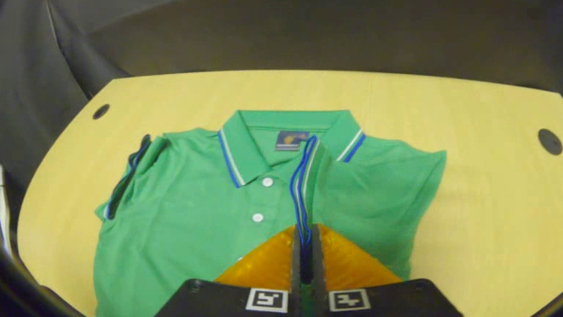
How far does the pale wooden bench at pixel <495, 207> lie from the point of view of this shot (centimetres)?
~16.4 centimetres
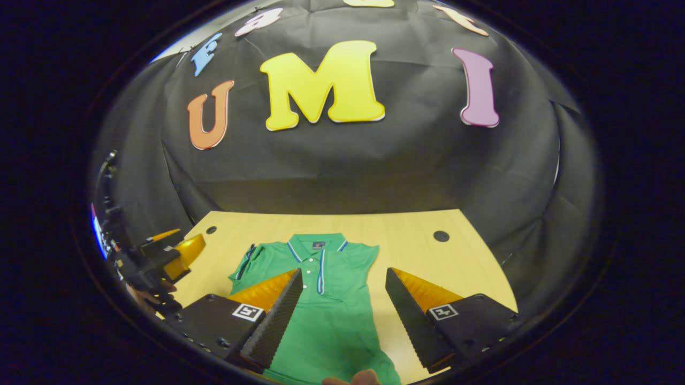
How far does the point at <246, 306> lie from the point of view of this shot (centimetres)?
~6.6 centimetres
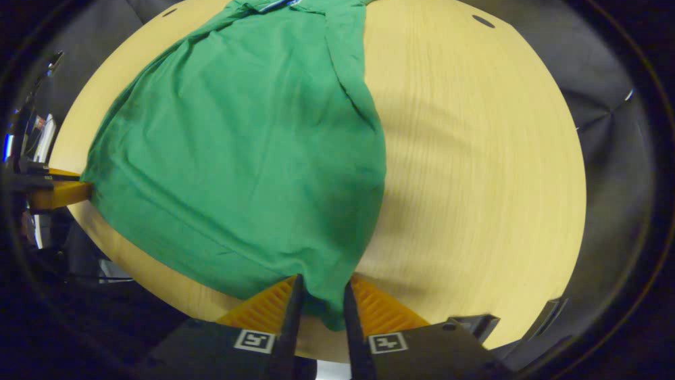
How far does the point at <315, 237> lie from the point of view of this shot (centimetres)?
~14.0 centimetres
